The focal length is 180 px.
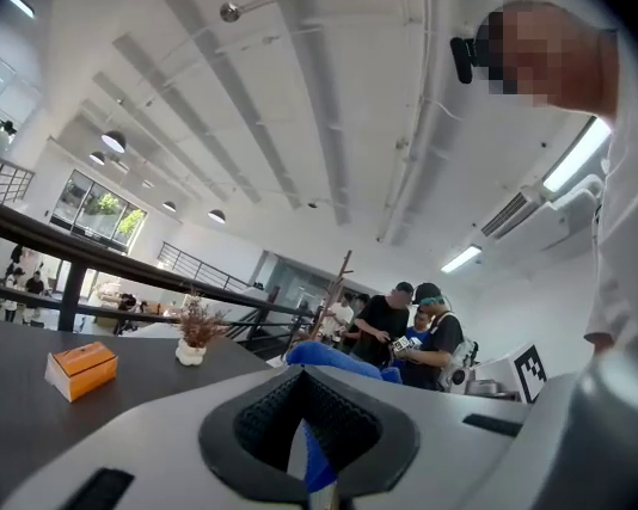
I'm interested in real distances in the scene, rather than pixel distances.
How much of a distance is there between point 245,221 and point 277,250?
1.644m

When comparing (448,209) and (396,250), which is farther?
(396,250)

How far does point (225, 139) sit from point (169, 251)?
4.779 metres

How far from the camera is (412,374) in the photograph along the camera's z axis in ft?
3.427

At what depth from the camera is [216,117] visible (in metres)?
2.984

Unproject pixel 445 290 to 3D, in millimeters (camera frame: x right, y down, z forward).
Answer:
(3206, 823, 4097)

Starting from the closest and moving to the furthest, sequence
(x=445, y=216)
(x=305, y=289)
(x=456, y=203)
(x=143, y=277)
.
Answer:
1. (x=143, y=277)
2. (x=456, y=203)
3. (x=445, y=216)
4. (x=305, y=289)

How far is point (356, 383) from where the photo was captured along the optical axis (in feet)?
0.246

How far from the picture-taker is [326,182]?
3.662 metres

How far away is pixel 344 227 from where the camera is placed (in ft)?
16.697

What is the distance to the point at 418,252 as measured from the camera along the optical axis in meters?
4.524

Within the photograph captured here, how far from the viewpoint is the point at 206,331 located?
53.2cm

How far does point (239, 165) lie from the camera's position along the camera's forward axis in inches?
175.45

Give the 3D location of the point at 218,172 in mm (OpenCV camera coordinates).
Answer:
(-2911, -2529, 4725)

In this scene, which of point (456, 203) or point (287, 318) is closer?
point (456, 203)

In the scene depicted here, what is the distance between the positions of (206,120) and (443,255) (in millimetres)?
6196

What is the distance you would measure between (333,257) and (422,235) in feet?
7.336
